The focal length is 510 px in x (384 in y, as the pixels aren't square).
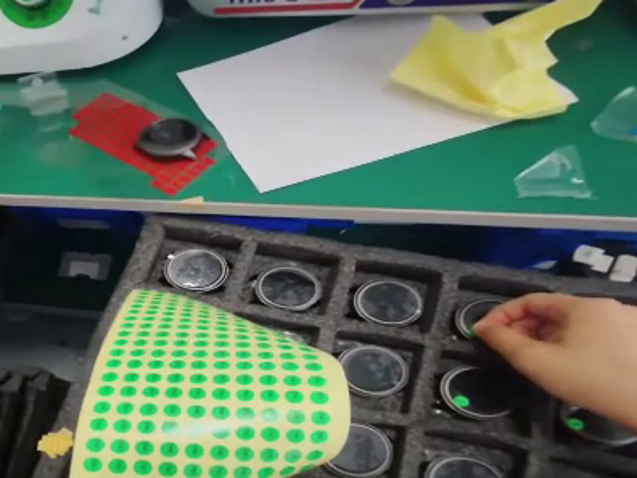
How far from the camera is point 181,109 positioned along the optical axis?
402mm

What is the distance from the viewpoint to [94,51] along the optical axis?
15.72 inches

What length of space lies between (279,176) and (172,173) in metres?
0.073

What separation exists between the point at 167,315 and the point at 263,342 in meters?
0.060

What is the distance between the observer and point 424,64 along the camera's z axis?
413 mm

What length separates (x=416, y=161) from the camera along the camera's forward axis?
0.387 meters

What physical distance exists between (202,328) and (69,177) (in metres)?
0.204

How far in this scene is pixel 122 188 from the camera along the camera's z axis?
357 mm

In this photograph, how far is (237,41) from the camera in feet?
1.486

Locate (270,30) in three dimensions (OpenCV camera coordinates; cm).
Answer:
(-4.5, -21.1, 46.1)

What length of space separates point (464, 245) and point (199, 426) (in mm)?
728

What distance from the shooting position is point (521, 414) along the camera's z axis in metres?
0.353

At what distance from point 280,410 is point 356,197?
208 mm

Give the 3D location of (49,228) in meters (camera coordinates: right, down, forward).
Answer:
(-0.476, -0.040, 0.867)

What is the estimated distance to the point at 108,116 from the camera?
1.294 feet

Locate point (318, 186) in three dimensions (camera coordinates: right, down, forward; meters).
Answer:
(-0.004, -0.044, 0.371)

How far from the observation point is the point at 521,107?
40.2 cm
